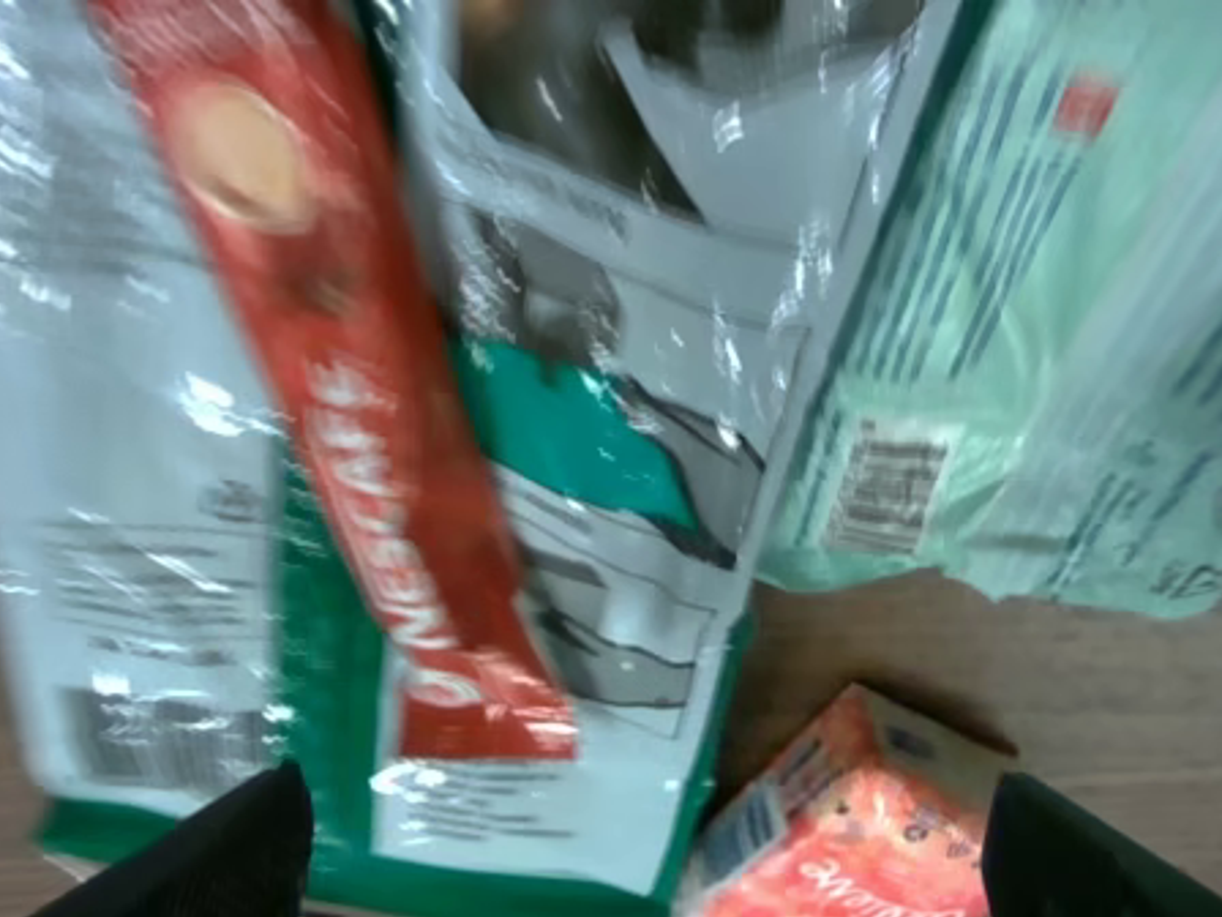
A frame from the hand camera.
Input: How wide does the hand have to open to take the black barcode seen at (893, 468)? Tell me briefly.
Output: Maybe 1.4 cm.
